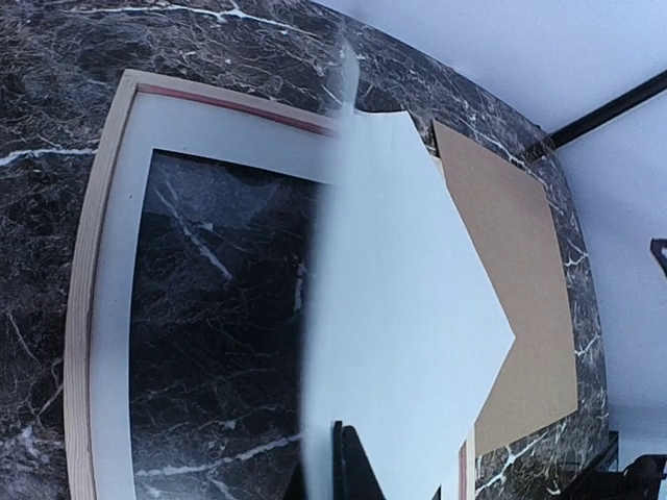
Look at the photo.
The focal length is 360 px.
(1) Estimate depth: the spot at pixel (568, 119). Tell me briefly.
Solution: The distance from the camera to the spot at pixel (568, 119) is 0.684 meters.
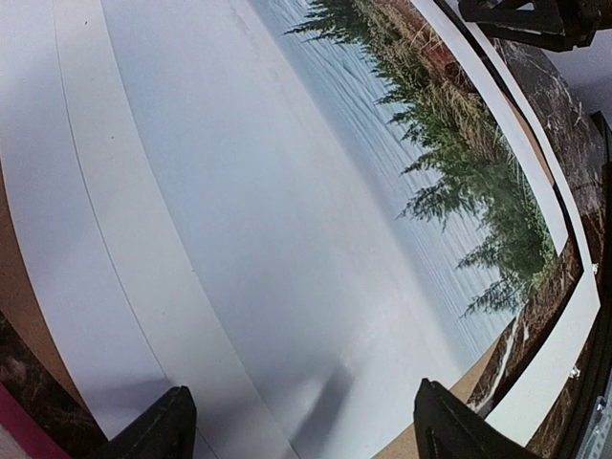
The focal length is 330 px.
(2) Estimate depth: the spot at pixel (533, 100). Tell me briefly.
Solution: The distance from the camera to the spot at pixel (533, 100) is 0.231 meters.
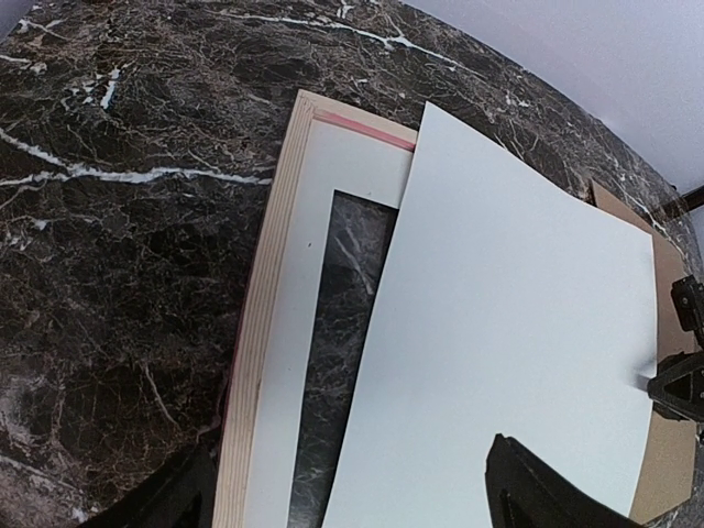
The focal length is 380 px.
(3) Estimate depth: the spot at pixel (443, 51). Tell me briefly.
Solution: The distance from the camera to the spot at pixel (443, 51) is 0.352 meters.
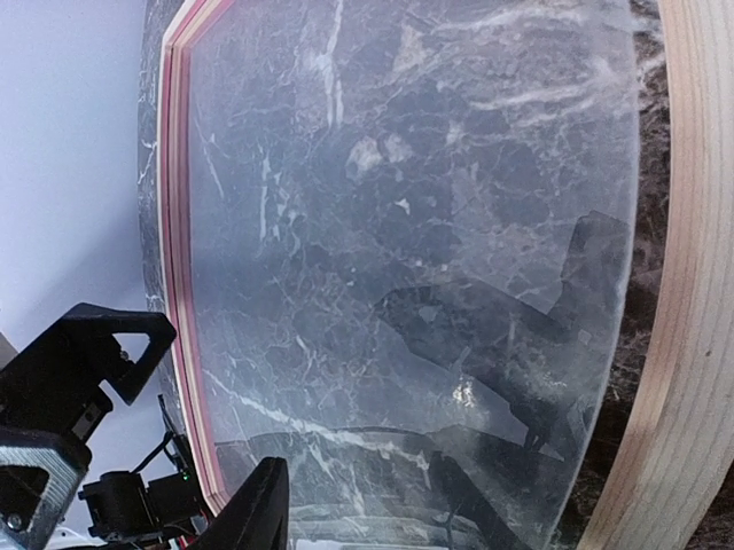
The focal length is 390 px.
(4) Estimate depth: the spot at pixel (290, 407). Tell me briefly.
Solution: The distance from the camera to the spot at pixel (290, 407) is 0.181 meters.
